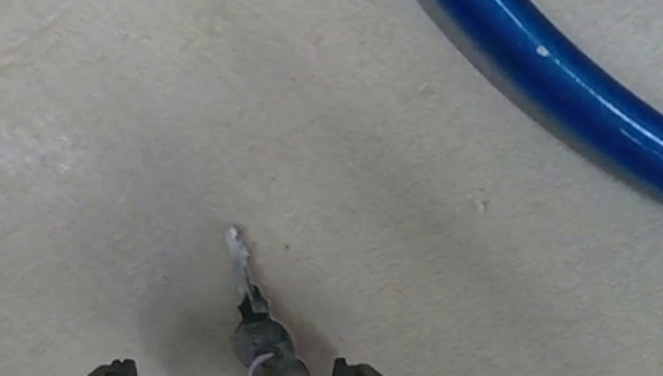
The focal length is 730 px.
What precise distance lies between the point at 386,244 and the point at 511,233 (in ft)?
0.085

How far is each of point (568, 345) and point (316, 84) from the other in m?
0.077

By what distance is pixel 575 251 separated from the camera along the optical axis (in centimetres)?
15.6

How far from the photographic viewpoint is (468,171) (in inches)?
6.06

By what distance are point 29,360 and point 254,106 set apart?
0.081 meters

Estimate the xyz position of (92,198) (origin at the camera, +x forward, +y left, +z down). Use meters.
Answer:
(0.157, 0.053, 0.002)

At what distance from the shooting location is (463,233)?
0.156 m

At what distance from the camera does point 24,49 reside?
0.497 feet

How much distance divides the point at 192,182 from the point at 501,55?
67 mm

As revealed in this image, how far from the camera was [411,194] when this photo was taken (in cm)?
15.5

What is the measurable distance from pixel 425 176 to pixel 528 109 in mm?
24

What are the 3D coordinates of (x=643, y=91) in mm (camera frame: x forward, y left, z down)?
(151, -60, -19)

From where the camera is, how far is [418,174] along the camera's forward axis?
0.506 feet

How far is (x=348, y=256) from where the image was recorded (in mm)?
158

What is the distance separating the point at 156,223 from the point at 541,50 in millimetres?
85

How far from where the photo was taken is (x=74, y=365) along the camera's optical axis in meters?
0.163

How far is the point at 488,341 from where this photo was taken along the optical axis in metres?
0.160

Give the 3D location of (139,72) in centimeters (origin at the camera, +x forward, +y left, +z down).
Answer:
(15.2, 4.1, -2.4)
